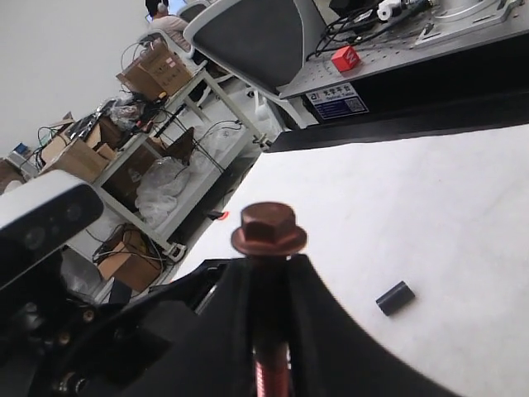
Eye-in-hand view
Prompt: What's the span of the loose black sleeve along its longest direction, in centimetres? Return JSON.
Response: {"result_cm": 3.5}

Prompt: What's the distance from my viewpoint to the loose black sleeve, in centimetres? Return JSON.
Response: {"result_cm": 39.3}

